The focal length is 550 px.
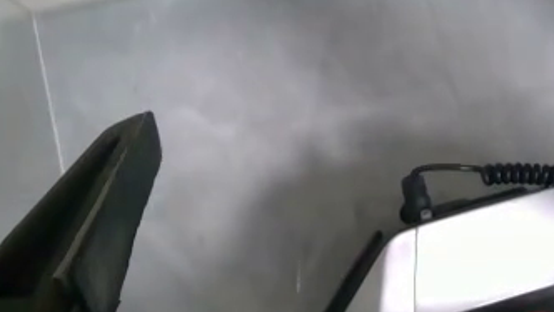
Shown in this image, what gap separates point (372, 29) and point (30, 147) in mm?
486

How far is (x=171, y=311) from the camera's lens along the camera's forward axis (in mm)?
745

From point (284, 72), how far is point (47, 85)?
0.326 m

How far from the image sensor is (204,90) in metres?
0.777

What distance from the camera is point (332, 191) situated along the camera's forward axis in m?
0.760

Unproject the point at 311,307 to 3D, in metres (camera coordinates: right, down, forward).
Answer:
(0.048, 0.206, 0.739)

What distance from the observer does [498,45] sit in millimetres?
787

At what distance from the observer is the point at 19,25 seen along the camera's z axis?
73.4 cm

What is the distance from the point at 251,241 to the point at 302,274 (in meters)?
0.085

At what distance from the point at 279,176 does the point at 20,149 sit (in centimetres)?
32.3

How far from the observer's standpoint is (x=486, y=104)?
774mm

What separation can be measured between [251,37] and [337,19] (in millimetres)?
130

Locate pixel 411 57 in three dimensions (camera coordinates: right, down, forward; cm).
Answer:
(19.8, -14.5, 78.5)

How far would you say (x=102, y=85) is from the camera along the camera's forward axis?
0.776 meters

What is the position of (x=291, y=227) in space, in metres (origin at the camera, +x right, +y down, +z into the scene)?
(0.021, 0.099, 0.755)

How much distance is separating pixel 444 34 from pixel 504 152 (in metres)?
0.196

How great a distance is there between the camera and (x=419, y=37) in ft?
2.589

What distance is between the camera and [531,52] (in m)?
0.785
